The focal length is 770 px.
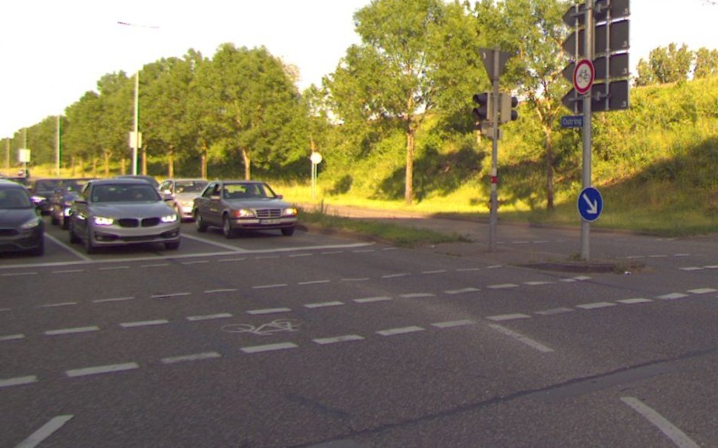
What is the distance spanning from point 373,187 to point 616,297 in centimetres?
4402

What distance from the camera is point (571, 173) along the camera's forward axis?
36466 mm

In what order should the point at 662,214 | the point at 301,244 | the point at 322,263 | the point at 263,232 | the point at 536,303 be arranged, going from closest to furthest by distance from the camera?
the point at 536,303 < the point at 322,263 < the point at 301,244 < the point at 263,232 < the point at 662,214

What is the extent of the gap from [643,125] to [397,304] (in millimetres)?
28132

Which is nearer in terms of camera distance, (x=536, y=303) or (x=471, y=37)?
(x=536, y=303)

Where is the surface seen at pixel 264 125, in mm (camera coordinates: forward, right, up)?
(55329, -6339, 6649)

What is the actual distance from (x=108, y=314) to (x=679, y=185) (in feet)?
80.9

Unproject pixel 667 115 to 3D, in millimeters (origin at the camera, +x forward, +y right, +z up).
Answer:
(34557, 14577, 4926)

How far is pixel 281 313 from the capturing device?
915 centimetres

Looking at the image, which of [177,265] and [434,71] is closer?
[177,265]

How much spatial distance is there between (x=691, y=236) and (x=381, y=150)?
44.2 meters

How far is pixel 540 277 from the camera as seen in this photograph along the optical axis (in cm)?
1144

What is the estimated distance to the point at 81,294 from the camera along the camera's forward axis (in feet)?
36.2

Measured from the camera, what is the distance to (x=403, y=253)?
15.4 metres

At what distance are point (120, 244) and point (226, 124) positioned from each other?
141 ft

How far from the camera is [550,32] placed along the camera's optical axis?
28.5 meters

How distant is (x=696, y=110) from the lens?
33.8 meters

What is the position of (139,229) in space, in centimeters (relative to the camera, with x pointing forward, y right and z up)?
(1682, -437, -7)

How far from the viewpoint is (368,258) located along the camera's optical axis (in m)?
14.7

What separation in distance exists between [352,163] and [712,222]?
41.4 meters

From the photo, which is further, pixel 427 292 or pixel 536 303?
pixel 427 292

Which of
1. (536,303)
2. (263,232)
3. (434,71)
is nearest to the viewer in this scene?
(536,303)

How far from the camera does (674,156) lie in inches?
1185
